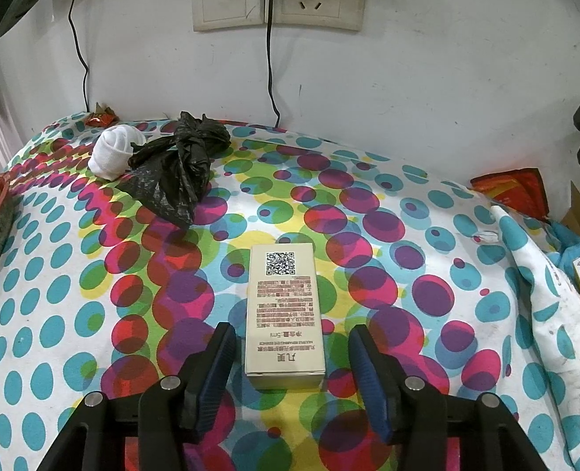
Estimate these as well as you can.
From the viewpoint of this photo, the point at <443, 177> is 22 cm away.
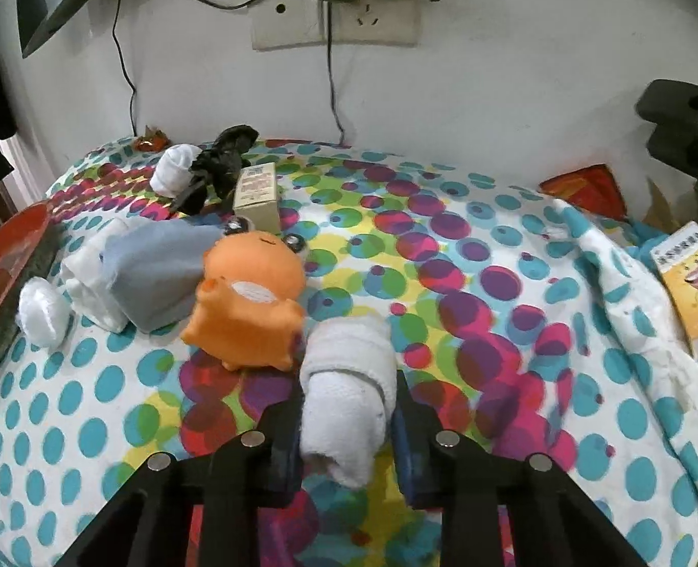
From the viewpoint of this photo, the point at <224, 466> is 6 cm away.
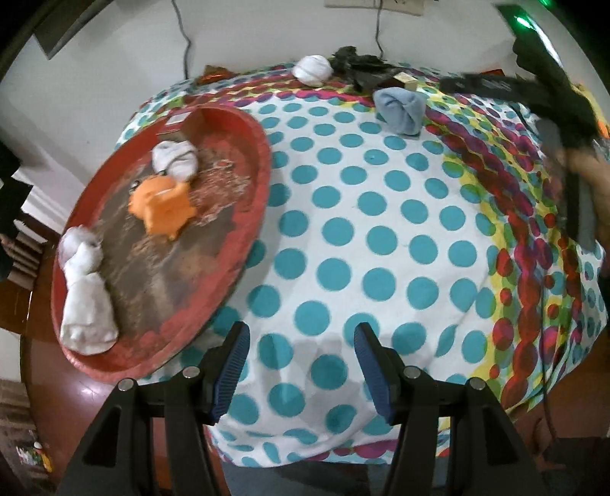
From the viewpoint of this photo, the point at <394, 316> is 15 cm away.
